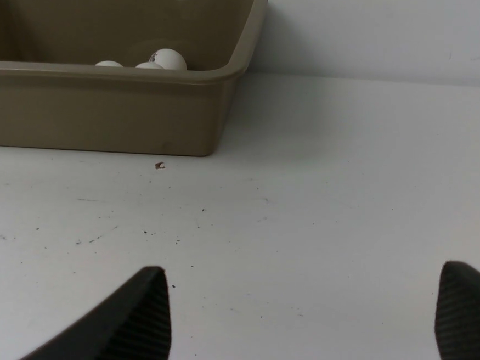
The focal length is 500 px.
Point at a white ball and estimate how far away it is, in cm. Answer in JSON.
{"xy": [166, 57], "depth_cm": 51.9}
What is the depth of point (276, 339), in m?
0.290
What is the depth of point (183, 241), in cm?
35.3
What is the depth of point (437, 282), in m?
0.331
